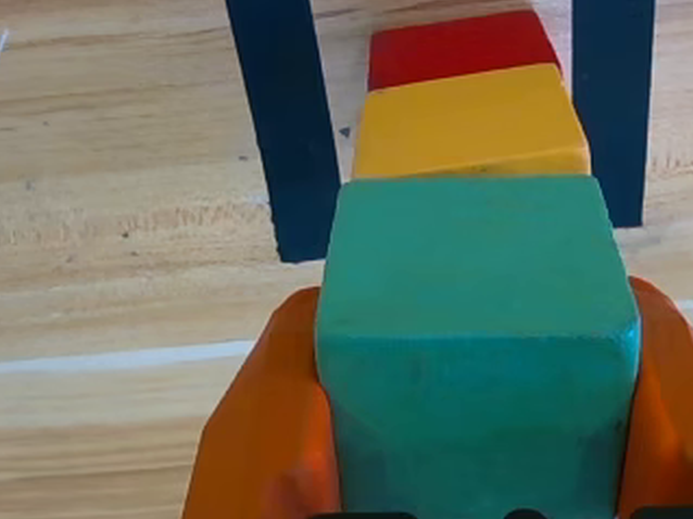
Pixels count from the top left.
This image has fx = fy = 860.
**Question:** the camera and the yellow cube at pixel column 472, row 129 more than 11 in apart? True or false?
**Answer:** False.

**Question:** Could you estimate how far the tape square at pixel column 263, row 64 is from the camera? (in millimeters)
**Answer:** Its depth is about 214 mm.

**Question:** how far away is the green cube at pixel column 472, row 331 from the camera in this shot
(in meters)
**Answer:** The green cube at pixel column 472, row 331 sits about 0.106 m away.

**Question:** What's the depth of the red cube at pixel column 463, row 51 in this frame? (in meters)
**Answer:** Close to 0.184 m.

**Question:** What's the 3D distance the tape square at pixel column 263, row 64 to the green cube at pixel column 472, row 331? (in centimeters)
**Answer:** Estimated: 12.8 cm.

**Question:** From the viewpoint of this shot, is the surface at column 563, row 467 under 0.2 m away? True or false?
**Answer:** True.

